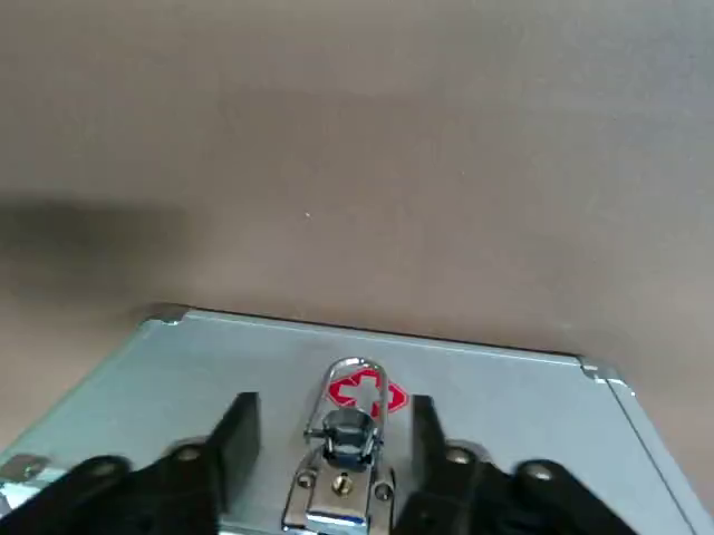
greater camera distance (the latch located at (346, 429), the red cross located at (365, 394))	red cross
distance between the surface at (49, 431) and the red cross located at (365, 394) (centimeters)	11.4
further back: the surface at (49, 431) or the surface at (584, 326)	surface at (584, 326)
the surface at (298, 37) or the surface at (295, 276) in front	surface at (298, 37)
deeper object, the surface at (445, 480) vs the surface at (243, 44)	surface at (243, 44)
the surface at (253, 469) range from camera (centimeters)	14.0
